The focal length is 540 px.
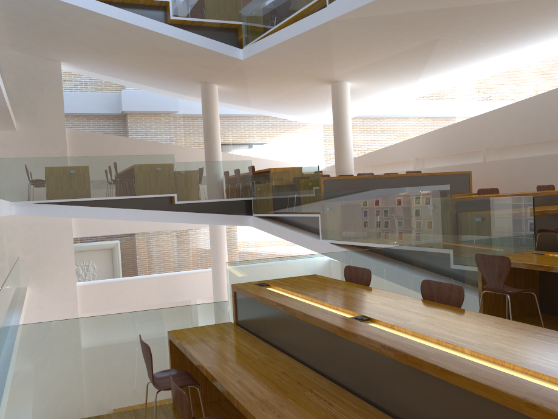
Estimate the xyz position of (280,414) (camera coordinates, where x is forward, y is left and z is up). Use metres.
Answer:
(2.43, -0.01, -0.93)

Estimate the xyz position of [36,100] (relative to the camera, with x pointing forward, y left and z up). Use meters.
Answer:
(13.45, 6.09, 2.73)

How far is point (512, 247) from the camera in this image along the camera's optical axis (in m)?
5.33

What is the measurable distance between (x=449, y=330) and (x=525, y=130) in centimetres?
848

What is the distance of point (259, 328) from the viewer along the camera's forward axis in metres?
3.81

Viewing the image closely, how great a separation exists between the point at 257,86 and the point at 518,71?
5.88 m

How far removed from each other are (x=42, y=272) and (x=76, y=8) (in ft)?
22.2

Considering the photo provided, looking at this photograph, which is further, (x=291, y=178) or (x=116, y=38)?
(x=116, y=38)

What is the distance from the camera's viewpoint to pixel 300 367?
310 cm

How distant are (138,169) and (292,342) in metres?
7.59

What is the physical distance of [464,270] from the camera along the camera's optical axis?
203 inches

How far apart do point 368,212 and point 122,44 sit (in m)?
6.87

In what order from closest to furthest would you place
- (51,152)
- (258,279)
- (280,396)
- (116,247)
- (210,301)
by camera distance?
1. (280,396)
2. (258,279)
3. (51,152)
4. (116,247)
5. (210,301)

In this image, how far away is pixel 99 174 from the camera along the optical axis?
32.5 ft

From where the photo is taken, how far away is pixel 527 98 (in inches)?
393

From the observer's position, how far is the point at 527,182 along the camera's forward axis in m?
9.93

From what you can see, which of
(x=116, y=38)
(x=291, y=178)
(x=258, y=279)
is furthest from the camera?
(x=116, y=38)

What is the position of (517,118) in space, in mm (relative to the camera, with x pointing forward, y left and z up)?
(10062, -4399, 1678)

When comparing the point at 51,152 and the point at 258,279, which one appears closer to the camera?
the point at 258,279

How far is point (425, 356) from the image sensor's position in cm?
217

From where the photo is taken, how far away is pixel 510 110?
33.4 ft

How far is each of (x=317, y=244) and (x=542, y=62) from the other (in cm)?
516

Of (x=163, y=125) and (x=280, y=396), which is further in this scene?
(x=163, y=125)
